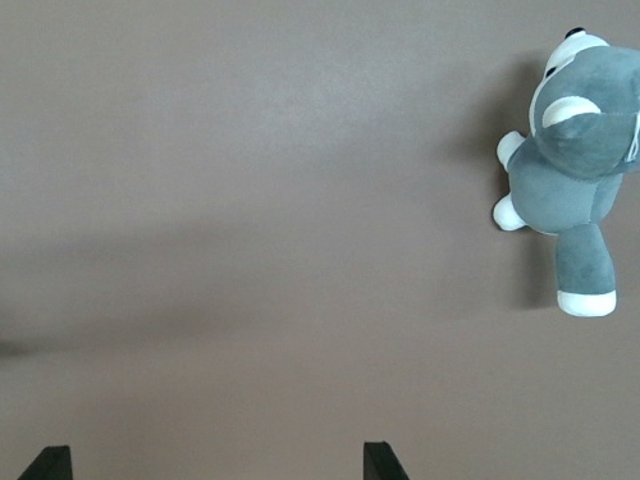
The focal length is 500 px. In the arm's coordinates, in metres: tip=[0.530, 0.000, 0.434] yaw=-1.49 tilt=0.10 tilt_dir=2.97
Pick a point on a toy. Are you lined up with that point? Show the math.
Toy: pixel (594, 109)
Spot straight below the gripper: (247, 244)
Gap right in the picture ≈ 0.296 m
Gap up in the picture ≈ 0.137 m
Picture right, in the arm's axes = (cos(yaw), sin(yaw)) = (cos(-1.49), sin(-1.49)) = (0.081, -0.997)
Picture up, in the arm's axes = (-sin(yaw), cos(yaw)) = (0.997, 0.081)
Move = gap right * picture right + gap up * picture up = 0.296 * (0.081, -0.997) + 0.137 * (0.997, 0.081) = (0.161, -0.284) m
Goal = tip + move = (0.530, 0.000) + (0.161, -0.284) = (0.691, -0.284) m
Length of the move = sqrt(0.161^2 + (-0.284)^2) = 0.326 m
Lined up (within 0.02 m)? 0.326 >= 0.02, so no
